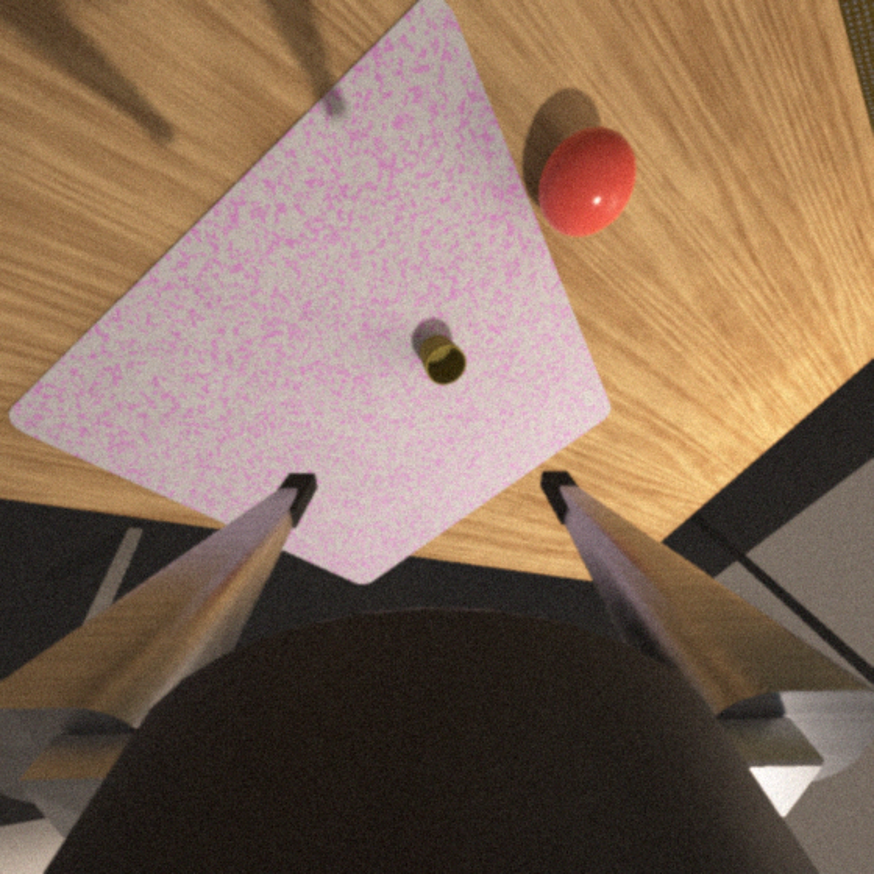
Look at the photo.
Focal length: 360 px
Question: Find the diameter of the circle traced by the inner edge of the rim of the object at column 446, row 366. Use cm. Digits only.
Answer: 3.4

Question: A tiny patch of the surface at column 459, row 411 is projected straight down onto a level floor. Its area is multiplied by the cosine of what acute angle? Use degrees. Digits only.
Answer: 0

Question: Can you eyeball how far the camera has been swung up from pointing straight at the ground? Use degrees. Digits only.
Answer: 40

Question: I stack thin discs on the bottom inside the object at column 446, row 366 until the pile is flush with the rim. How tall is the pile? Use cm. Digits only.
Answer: 2.7

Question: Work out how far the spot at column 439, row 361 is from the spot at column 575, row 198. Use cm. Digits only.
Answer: 16.0

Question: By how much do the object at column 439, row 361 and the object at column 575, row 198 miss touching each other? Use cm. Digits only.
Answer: 11.3

